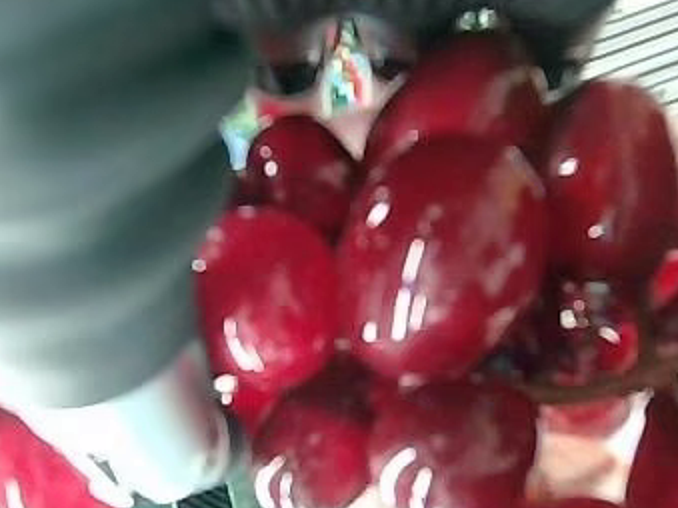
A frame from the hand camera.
From the camera's viewpoint, is the spot at pixel (475, 103) closer in than the spot at pixel (151, 309)? Yes or no?
no
How much distance separates the camera from the spot at pixel (157, 147) in mm? Roughly is fine.
Depth: 58 mm.
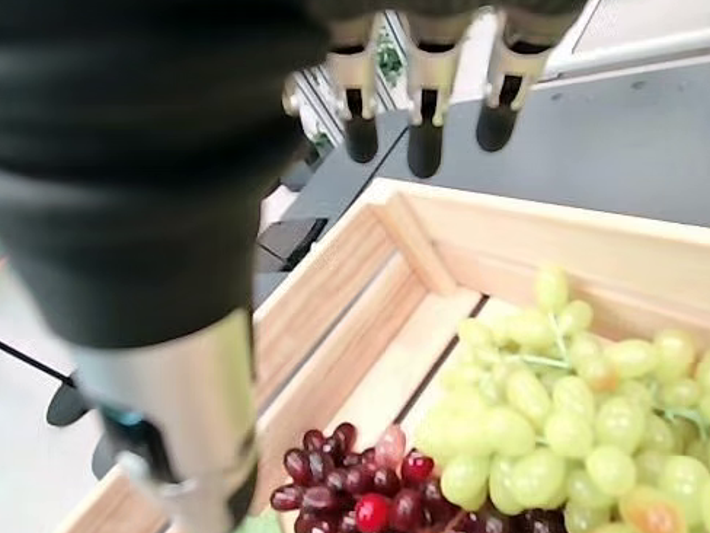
From the camera's viewpoint, is the spot at pixel (597, 453) closer in than the spot at pixel (96, 367)? Yes or no?
no
How much distance separates the camera from the spot at pixel (681, 356) in mm? Roughly is fine.
Depth: 225 mm.
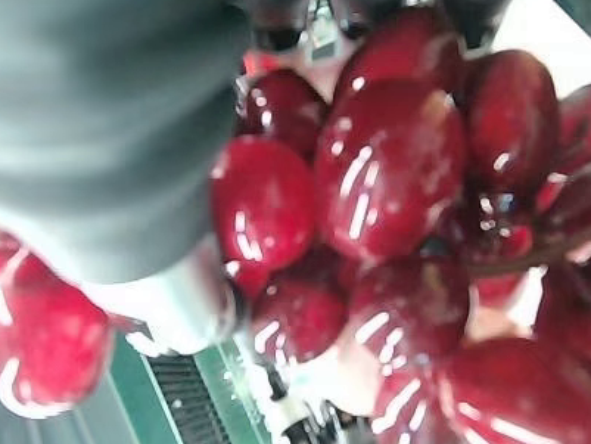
How much distance separates the camera from the spot at pixel (523, 441) in mm? Roughly is fine.
Depth: 66 mm.
